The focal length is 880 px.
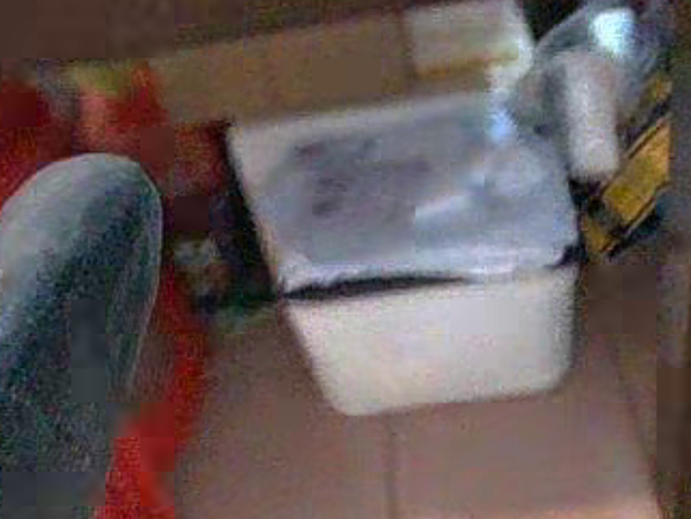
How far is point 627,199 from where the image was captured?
1008mm

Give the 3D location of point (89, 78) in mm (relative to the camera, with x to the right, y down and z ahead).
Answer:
(-319, -226, 1089)

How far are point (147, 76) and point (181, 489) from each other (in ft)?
1.614

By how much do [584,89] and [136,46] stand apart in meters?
0.587

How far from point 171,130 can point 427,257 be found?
0.405m

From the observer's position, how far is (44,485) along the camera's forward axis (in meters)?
0.073

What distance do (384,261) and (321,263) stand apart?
0.209ft

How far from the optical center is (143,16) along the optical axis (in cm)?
49.1

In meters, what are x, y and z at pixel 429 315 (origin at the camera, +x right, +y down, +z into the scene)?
(0.089, 0.058, 0.941)

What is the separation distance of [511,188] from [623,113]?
0.533ft

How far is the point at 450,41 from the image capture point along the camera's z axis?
103.4 cm

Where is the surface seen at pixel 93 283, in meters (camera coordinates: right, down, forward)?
(-0.023, 0.002, 0.082)

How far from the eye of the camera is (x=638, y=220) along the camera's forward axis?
40.26 inches

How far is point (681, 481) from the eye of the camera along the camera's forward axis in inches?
32.53

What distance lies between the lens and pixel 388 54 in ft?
3.360

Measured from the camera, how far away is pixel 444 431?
1042mm

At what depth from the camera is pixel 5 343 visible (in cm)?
6.8

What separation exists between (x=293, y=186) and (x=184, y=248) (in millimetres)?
283
